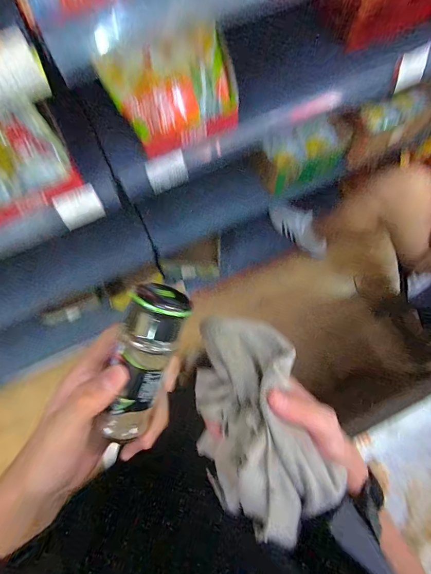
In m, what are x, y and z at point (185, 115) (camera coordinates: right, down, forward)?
(-0.049, -0.278, 0.506)

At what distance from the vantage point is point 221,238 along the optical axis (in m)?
1.080

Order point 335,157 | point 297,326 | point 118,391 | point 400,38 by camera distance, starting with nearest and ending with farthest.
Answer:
point 118,391 → point 400,38 → point 335,157 → point 297,326

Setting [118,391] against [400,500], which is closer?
[118,391]

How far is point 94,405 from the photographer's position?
19.0cm

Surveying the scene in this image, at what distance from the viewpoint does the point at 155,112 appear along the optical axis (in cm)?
49.5

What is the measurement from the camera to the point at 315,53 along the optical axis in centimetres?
65.4

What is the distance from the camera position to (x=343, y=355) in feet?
4.357

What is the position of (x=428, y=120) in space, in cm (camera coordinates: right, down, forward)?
(56.9, -44.7, 83.7)

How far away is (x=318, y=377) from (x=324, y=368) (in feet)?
0.164

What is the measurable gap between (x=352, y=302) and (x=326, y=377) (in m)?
0.347

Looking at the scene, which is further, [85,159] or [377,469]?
[377,469]

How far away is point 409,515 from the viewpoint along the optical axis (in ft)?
1.833

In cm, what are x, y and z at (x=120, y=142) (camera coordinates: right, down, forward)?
(-15.7, -23.7, 51.3)

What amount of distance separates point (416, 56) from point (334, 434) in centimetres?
70.6

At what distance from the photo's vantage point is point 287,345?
0.240m

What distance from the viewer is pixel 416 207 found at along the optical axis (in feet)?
2.560

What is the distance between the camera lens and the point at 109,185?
53.9 cm

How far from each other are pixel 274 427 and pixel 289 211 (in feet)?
3.425

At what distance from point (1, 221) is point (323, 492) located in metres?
0.550

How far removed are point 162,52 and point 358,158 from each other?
0.617 meters

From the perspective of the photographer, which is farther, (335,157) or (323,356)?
(323,356)

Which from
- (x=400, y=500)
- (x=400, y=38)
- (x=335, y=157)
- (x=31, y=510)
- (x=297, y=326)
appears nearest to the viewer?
(x=31, y=510)
